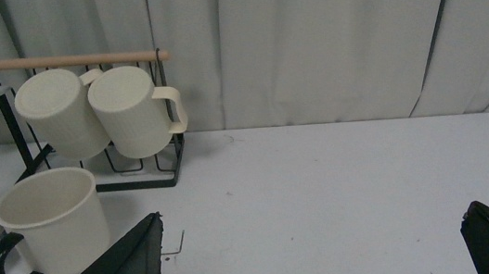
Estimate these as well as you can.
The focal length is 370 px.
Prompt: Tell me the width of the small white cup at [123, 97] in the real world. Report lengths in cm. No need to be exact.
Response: about 9 centimeters

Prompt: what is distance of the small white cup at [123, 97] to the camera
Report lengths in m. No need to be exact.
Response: about 0.43 meters

